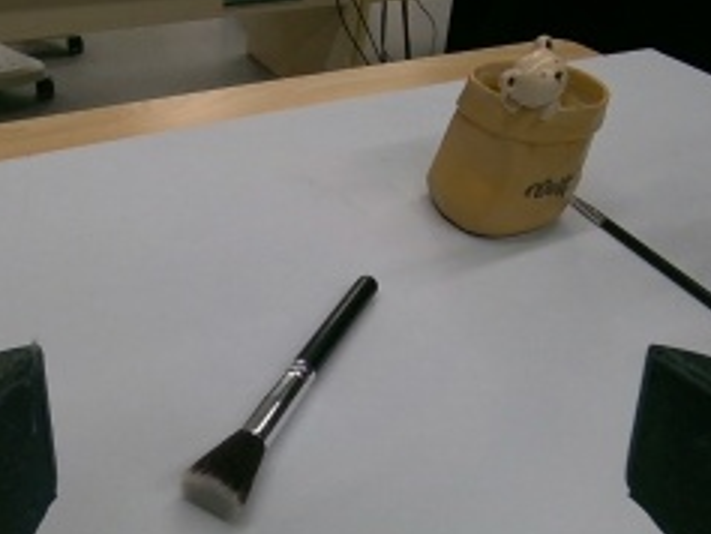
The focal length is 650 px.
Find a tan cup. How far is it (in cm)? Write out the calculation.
Location: (505, 172)
Endpoints: (450, 120), (580, 174)
Span in the image = √((580 − 450)² + (174 − 120)²) = 141 px
Physical span ≈ 7.7 cm
Depth = focal length × physical span / span in the image = 650 × 7.7 / 141 = 35.5 cm
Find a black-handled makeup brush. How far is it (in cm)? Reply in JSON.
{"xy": [217, 481], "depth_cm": 22.5}
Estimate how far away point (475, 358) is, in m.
0.301
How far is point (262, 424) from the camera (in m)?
0.253
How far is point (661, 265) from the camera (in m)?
0.361
